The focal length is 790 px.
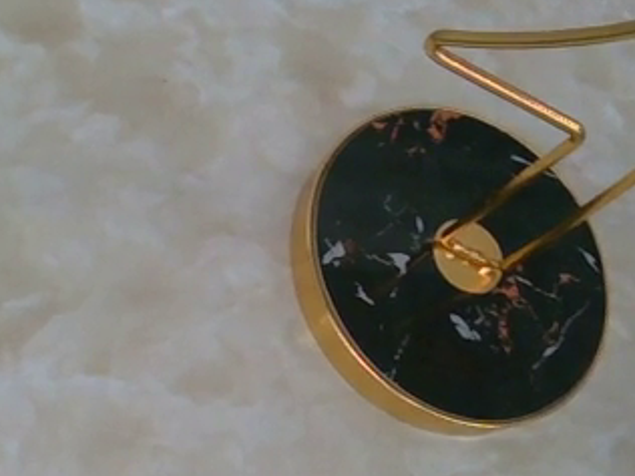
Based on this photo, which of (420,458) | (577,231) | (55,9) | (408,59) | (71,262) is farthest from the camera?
(408,59)

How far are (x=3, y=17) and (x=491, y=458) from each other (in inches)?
11.33

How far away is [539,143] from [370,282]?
0.153 meters

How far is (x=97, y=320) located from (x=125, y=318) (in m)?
0.011

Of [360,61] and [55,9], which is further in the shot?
[360,61]

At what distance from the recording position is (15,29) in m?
0.344

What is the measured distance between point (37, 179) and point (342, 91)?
15.6 cm

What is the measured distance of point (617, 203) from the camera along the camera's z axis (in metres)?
0.440

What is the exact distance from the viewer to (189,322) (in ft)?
1.048

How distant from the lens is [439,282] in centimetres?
35.0

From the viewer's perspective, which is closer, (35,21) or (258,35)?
(35,21)

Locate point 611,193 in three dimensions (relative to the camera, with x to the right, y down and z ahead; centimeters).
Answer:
(10.8, -1.6, 30.2)

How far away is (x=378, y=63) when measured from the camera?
0.415 metres

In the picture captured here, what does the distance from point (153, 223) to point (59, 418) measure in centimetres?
9.1

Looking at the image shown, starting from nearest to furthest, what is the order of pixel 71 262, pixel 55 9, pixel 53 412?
pixel 53 412, pixel 71 262, pixel 55 9

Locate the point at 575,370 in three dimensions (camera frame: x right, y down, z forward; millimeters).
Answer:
(115, 60, 359)

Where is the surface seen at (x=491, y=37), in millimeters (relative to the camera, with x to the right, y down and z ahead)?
(53, -61, 253)

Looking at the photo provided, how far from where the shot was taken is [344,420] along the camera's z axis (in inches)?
12.91

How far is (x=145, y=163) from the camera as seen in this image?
1.120ft

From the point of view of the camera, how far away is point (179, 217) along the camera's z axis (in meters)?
0.337

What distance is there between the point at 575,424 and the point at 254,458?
0.160 m

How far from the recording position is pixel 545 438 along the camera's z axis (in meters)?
0.362

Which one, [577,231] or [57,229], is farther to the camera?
[577,231]
